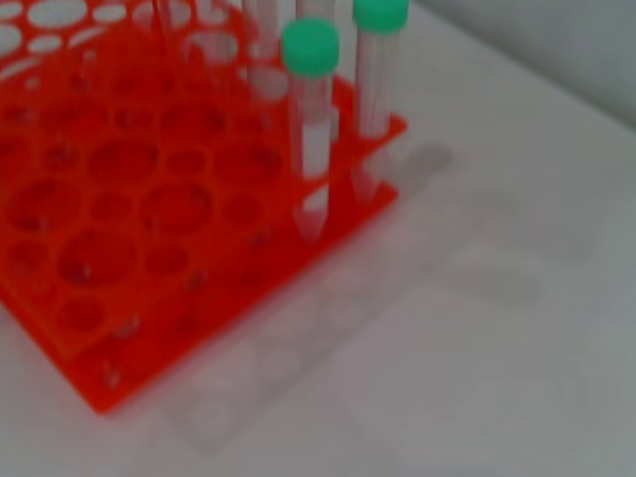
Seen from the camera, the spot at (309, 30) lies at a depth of 30 cm.
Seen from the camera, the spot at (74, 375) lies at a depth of 33 cm.
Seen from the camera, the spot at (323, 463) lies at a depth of 31 cm.
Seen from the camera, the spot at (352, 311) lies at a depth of 36 cm.
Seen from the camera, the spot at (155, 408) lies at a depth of 33 cm.
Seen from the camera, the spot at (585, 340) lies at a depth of 35 cm.
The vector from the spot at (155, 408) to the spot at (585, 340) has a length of 19 cm.
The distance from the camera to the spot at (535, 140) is 44 cm.
